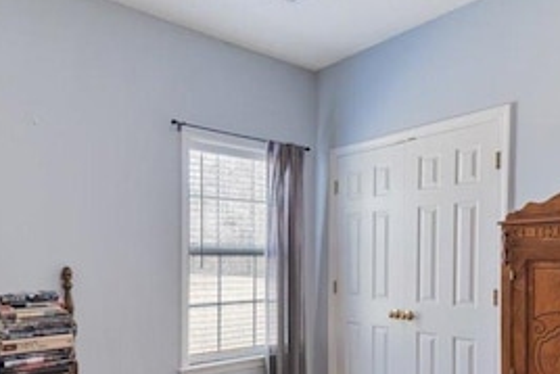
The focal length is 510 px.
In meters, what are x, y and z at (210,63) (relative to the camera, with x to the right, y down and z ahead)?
(-0.46, -0.76, 3.55)

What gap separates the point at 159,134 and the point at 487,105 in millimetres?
1929

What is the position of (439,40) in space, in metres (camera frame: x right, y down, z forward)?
(0.98, -0.85, 3.31)

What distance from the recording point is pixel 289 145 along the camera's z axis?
12.6 feet

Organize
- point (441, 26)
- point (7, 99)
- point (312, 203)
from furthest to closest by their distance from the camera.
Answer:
point (312, 203) → point (441, 26) → point (7, 99)

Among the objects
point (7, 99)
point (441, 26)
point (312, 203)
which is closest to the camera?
point (7, 99)

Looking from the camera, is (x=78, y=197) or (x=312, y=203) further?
(x=312, y=203)

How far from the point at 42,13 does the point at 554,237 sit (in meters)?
2.73

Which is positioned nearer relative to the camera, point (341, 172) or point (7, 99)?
point (7, 99)

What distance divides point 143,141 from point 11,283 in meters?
1.10

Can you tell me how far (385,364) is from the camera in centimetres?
333

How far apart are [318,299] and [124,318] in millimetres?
1547

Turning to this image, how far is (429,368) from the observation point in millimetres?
3064

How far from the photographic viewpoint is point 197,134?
3416 millimetres

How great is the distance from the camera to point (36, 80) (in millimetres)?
2821

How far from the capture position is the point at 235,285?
352 centimetres

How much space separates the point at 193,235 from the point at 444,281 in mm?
1610

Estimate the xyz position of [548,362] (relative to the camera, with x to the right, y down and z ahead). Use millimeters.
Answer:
(1116, 737, 2025)

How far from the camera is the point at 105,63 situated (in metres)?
3.09

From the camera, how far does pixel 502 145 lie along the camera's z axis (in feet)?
9.47

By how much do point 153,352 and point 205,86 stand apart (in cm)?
173

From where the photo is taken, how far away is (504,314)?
2.19m

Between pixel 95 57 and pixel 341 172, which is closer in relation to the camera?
pixel 95 57
